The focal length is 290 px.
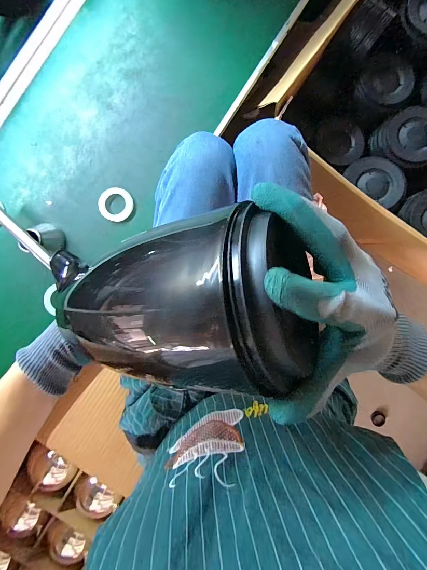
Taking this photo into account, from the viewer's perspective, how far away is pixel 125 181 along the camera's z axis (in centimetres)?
50.0

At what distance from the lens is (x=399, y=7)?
45.1 cm

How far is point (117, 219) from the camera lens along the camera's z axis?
502 mm

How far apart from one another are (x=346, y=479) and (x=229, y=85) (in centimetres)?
57.1

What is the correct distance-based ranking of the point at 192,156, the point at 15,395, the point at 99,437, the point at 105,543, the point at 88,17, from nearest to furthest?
1. the point at 105,543
2. the point at 15,395
3. the point at 192,156
4. the point at 88,17
5. the point at 99,437

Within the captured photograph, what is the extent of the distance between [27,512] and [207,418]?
575mm

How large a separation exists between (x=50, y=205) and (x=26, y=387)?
33.8cm

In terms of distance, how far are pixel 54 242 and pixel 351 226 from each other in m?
0.597

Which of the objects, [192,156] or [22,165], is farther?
[22,165]

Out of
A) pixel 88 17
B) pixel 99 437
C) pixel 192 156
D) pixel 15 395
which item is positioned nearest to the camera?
pixel 15 395

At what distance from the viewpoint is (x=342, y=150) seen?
598 millimetres

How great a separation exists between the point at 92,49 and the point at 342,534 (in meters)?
0.696

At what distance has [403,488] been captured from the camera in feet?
0.764

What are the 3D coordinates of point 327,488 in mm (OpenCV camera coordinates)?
(84, 143, 245)

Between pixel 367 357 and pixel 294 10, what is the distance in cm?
60.0

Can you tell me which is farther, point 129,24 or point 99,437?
point 99,437

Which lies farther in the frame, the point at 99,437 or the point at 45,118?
the point at 99,437

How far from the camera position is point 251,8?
0.453 meters

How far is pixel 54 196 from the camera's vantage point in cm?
50.0

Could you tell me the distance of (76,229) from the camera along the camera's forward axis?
19.91 inches

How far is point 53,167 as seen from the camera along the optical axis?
0.492 m

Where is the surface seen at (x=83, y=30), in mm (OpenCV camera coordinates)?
(-235, -465, 455)

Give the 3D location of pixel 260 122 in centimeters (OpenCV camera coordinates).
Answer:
(6.7, -23.7, 38.0)
